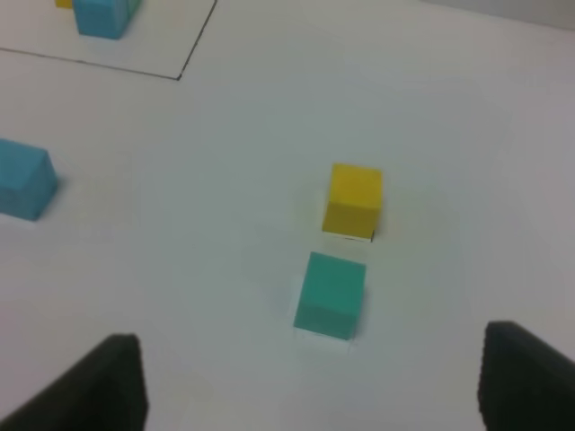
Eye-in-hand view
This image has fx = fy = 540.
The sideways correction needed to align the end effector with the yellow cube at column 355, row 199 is 5 cm right.
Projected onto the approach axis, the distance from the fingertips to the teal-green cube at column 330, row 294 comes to 21 cm.
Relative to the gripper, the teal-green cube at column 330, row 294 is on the right.
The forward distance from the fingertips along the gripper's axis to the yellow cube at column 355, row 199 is 28 cm.
